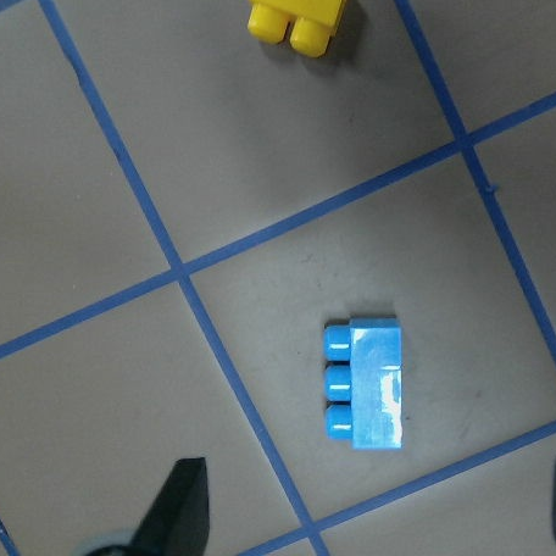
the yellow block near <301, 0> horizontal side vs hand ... Left
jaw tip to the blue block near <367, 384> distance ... 0.257 meters
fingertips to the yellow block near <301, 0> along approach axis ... 0.250 meters
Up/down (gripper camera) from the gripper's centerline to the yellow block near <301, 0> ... Up
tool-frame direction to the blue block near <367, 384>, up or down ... Down
